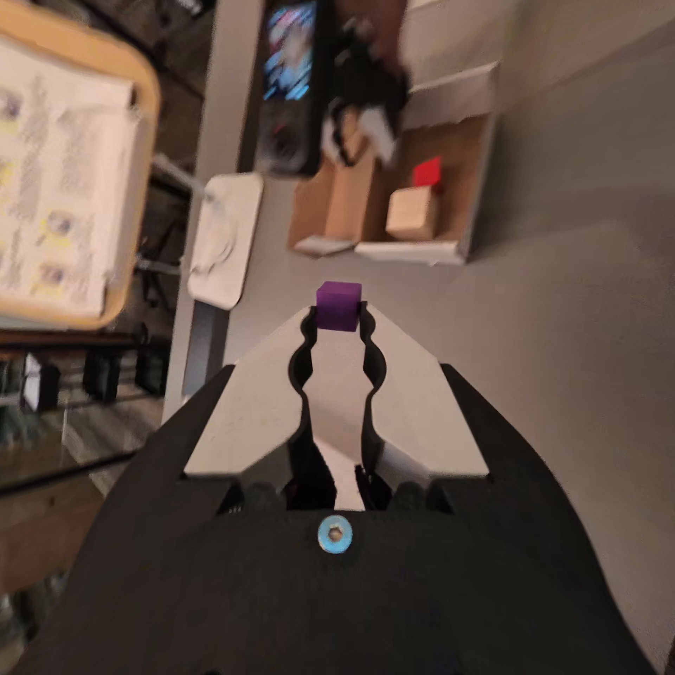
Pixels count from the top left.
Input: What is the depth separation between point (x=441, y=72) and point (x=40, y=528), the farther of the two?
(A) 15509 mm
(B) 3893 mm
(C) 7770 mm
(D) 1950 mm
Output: D
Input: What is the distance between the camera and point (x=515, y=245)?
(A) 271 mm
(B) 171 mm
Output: A
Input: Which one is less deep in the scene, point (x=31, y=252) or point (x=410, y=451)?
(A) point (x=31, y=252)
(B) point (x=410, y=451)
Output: B
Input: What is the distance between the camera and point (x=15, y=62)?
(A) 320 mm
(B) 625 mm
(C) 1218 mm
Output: A
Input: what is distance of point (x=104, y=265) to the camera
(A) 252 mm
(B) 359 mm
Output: B
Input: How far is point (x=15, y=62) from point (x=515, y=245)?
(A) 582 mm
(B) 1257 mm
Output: A
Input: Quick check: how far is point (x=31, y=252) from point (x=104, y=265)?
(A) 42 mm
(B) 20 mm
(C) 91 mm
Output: C
